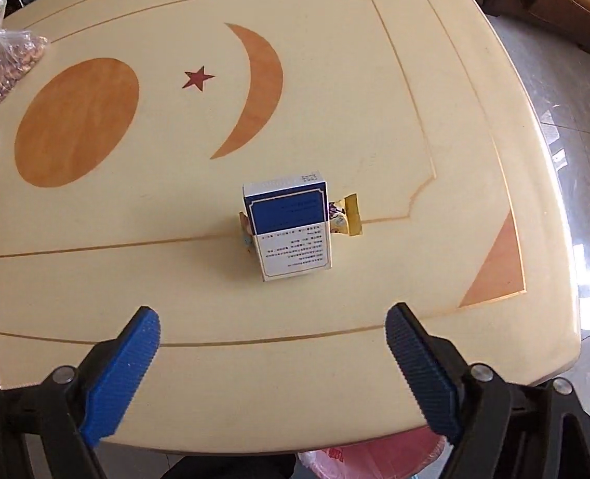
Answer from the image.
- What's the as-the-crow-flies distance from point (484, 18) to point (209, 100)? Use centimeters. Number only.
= 47.3
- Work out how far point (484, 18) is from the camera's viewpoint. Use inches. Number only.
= 14.5
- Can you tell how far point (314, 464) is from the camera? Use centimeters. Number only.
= 43.0
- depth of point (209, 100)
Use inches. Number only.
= 12.6
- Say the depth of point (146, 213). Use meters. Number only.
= 0.296
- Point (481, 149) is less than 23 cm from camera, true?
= nope
